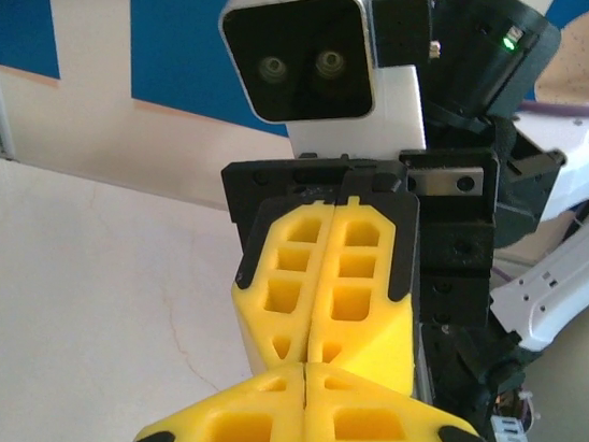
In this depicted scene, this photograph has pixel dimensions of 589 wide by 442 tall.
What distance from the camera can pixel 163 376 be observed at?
471 mm

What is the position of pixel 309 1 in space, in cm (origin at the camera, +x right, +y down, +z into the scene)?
(0.4, -5.8, 11.1)

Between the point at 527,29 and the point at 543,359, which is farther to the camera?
the point at 543,359

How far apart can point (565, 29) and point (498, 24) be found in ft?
1.614

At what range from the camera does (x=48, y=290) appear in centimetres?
52.0

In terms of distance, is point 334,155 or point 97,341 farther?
point 97,341

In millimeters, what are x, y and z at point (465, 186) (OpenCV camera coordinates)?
(61, -12, 149)

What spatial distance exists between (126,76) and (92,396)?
459 millimetres

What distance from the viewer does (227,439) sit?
2.82 inches

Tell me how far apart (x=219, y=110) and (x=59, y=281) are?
337 mm

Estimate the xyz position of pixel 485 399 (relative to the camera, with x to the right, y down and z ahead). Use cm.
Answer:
(21.6, 20.1, 46.8)

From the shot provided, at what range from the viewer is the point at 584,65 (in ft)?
1.902

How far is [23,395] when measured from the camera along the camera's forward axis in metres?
0.423

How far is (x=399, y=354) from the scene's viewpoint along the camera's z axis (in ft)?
0.347

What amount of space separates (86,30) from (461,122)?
602mm

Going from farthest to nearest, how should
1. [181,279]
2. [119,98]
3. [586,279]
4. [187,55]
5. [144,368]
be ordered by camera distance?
1. [119,98]
2. [187,55]
3. [181,279]
4. [144,368]
5. [586,279]

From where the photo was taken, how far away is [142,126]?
699 millimetres

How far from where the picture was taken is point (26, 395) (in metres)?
0.424

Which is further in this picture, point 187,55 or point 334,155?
point 187,55

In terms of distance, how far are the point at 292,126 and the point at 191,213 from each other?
1.805 feet

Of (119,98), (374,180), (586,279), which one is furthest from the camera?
(119,98)

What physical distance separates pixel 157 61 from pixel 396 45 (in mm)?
591

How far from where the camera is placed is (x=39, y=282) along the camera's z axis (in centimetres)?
52.7
